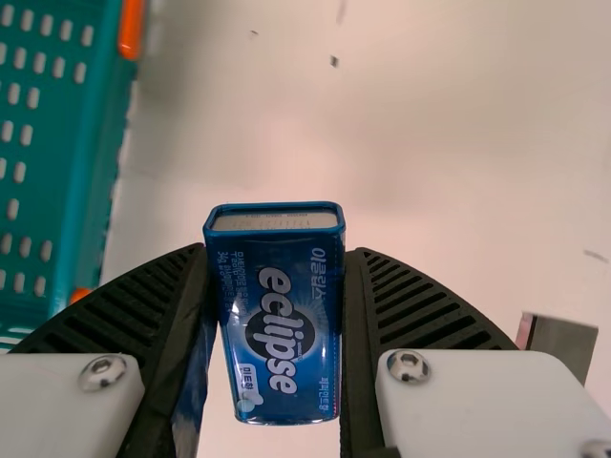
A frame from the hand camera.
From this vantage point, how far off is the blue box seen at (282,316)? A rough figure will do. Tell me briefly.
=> 11 cm or so.
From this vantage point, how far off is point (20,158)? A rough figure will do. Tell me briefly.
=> 24 cm or so.
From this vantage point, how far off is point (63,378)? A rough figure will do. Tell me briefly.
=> 6 cm or so.
